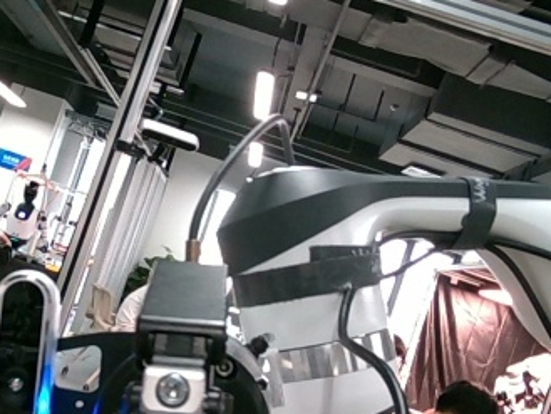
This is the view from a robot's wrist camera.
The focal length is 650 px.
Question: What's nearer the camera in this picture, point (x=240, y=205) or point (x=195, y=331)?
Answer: Point (x=195, y=331).

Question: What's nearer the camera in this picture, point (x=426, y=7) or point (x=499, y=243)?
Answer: Point (x=499, y=243).

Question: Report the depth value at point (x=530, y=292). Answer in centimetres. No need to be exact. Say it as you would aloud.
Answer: Forty-six centimetres.

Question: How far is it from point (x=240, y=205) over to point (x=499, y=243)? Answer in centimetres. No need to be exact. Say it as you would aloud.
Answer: Eighteen centimetres.

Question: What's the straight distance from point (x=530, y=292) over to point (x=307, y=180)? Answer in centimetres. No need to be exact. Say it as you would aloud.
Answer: Eighteen centimetres.

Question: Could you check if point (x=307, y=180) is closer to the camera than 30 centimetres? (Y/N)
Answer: N.

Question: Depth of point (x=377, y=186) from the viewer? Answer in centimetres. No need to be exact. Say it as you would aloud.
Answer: Forty-two centimetres.

